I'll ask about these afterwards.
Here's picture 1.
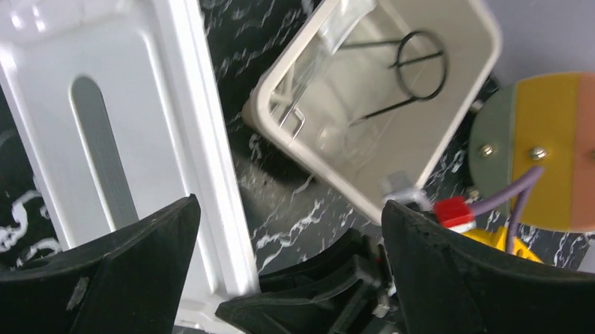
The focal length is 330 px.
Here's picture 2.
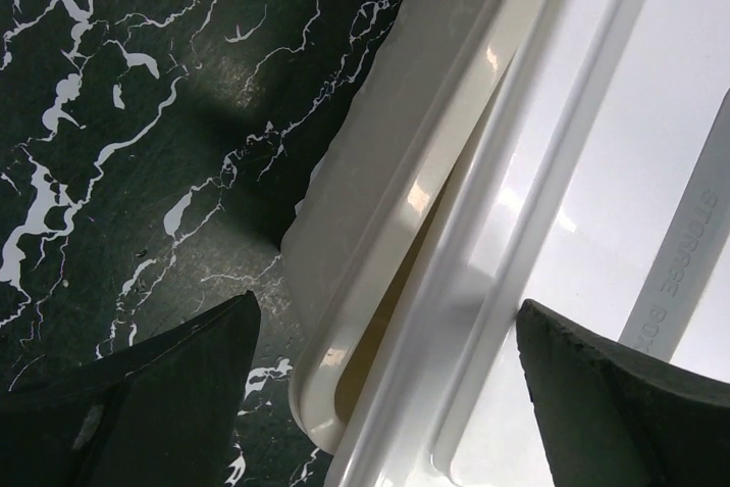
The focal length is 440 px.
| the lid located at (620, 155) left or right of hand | right |
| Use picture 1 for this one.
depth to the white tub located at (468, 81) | 39.9 cm |
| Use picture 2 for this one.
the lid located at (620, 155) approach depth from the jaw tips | 4.4 cm |
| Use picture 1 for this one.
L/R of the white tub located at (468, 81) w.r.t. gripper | right |
